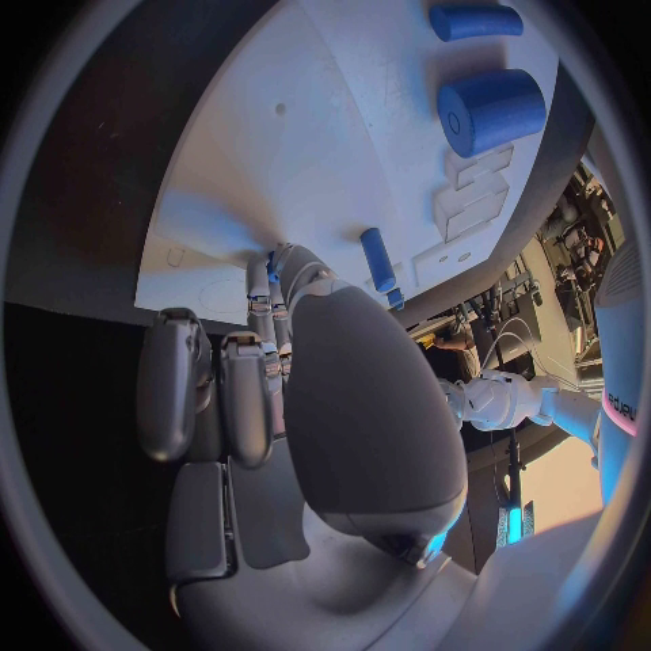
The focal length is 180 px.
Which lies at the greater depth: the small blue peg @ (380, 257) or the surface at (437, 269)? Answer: The surface at (437, 269).
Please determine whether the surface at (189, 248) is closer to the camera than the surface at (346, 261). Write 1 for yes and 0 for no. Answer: 1
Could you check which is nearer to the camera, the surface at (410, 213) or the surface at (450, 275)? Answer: The surface at (410, 213).
